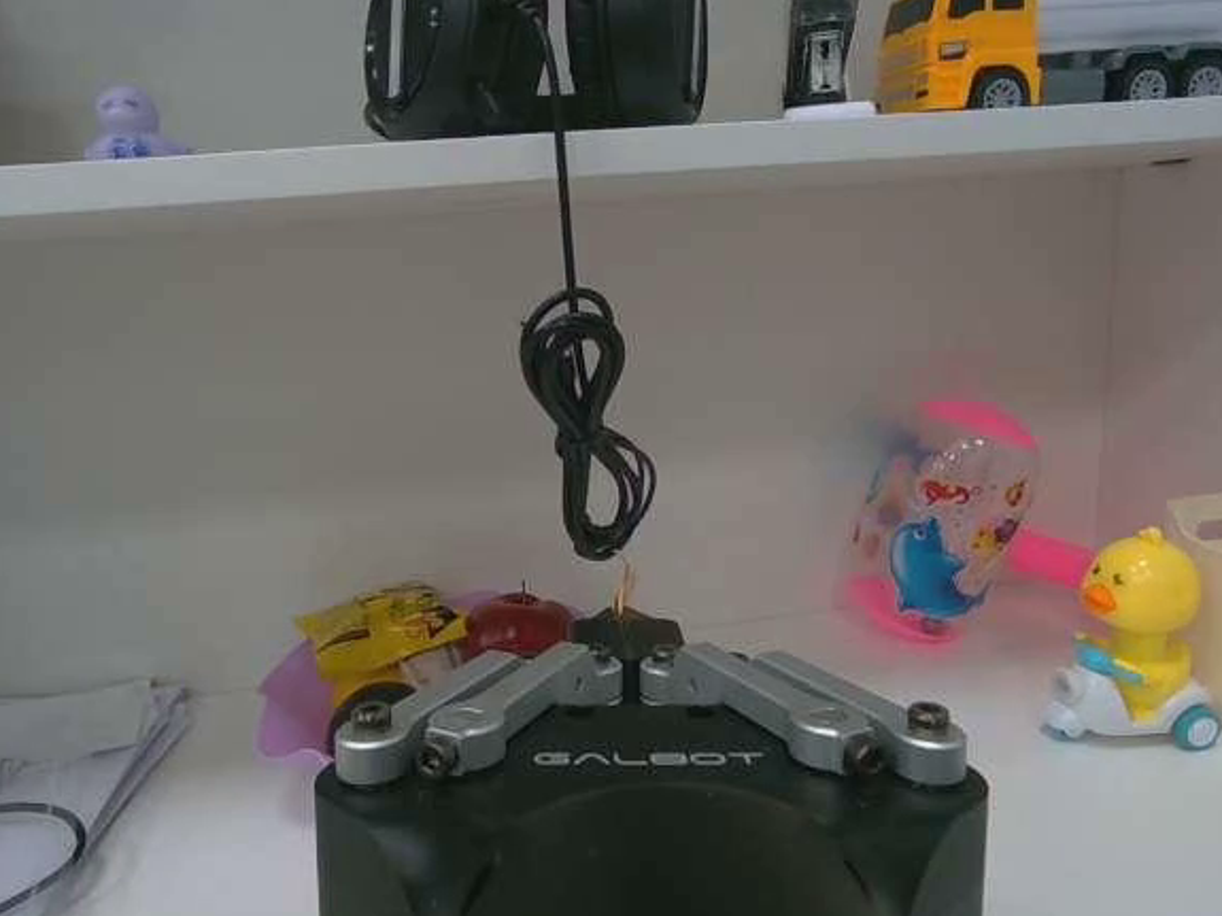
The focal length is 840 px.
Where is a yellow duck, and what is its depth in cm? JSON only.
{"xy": [1133, 638], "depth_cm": 46.2}
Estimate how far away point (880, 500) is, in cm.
60.4
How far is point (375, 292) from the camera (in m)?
0.562
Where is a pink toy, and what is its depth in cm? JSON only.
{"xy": [940, 534], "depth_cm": 56.2}
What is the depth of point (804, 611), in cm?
66.3
